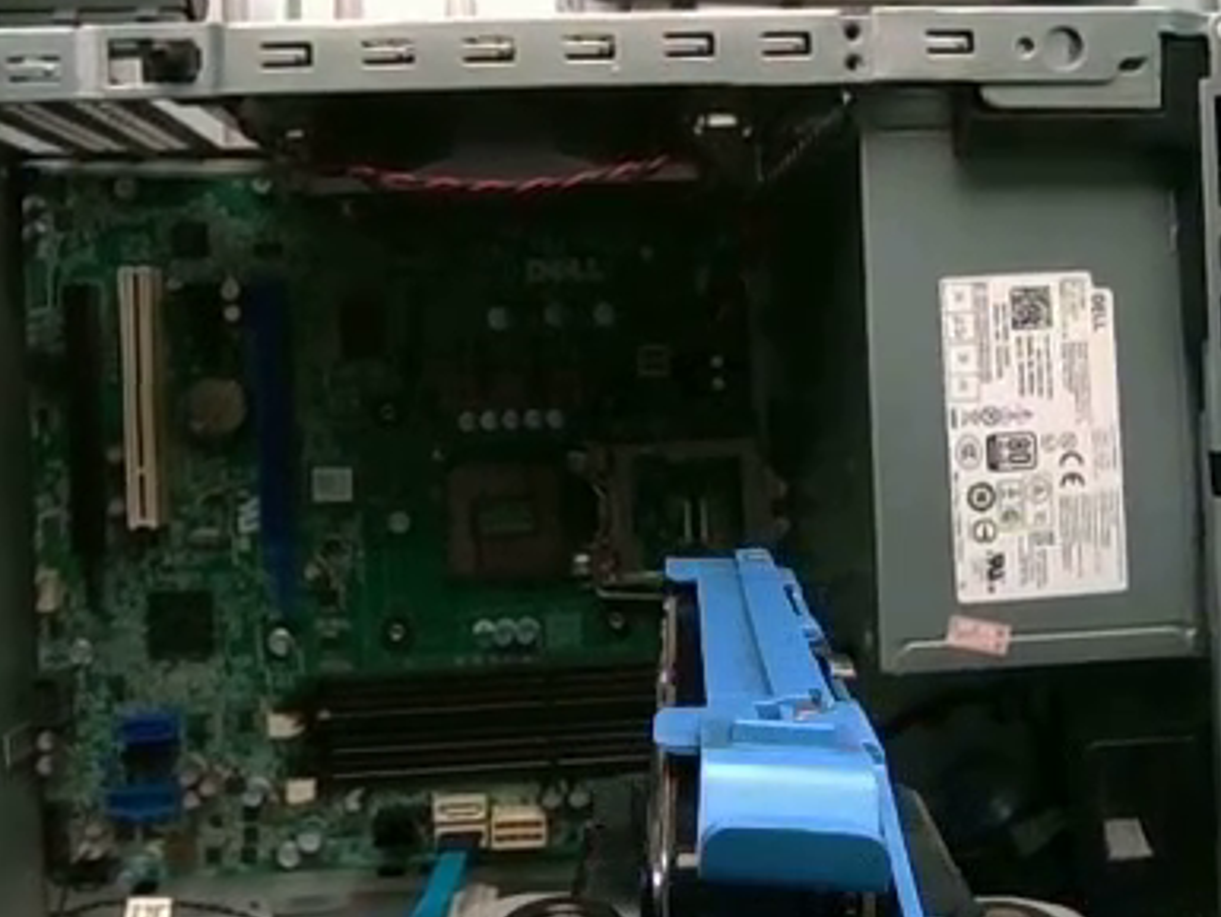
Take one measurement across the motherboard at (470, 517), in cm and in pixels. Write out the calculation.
Real size: about 24.5 cm
Edges: (37, 527), (775, 510)
Apparent size = sqrt((775 - 37)^2 + (527 - 510)^2) = 738 px
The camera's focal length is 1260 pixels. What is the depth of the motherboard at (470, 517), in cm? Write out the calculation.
Depth = focal length * real size / apparent size = 1260 * 24.5 / 738 = 41.8 cm
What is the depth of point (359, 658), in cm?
42.3
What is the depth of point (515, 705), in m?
0.423
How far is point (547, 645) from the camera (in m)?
0.428
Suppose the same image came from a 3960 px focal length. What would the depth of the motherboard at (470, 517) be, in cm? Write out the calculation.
Depth = focal length * real size / apparent size = 3960 * 24.5 / 738 = 131.5 cm
